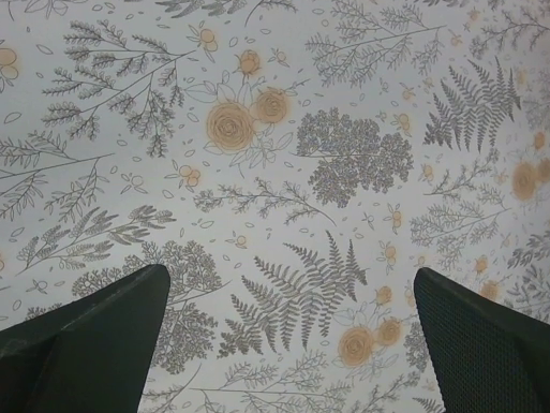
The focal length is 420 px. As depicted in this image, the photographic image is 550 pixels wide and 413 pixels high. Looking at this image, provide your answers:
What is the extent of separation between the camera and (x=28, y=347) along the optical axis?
0.08 meters

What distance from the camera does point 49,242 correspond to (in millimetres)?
296

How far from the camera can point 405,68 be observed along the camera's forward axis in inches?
16.31

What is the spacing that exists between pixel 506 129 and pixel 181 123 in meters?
0.37

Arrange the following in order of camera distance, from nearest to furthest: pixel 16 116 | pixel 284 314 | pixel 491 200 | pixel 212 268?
1. pixel 16 116
2. pixel 212 268
3. pixel 284 314
4. pixel 491 200

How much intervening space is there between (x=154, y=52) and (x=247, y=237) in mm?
159

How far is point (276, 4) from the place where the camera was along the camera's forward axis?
0.36 m

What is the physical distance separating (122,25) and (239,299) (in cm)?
22.8

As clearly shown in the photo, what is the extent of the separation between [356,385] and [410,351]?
0.07m

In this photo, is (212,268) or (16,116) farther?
(212,268)

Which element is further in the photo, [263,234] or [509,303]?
[509,303]

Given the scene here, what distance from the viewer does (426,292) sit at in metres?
0.13

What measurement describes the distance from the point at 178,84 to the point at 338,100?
14.3 centimetres

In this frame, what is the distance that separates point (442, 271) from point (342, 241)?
0.13 meters

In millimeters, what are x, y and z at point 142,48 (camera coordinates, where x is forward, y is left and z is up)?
(317, 98, 116)

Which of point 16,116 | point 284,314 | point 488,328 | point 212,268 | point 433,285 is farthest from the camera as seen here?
point 284,314

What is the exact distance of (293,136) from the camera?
36.8 cm

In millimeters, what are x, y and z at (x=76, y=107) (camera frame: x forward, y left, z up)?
(301, 138, 69)

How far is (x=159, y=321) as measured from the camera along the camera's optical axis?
0.471 ft

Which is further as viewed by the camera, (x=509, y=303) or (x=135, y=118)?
(x=509, y=303)

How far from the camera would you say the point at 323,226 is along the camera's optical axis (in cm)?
38.3

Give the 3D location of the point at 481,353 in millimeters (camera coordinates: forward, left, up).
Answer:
(92, -47, -34)

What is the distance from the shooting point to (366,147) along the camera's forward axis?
1.307ft
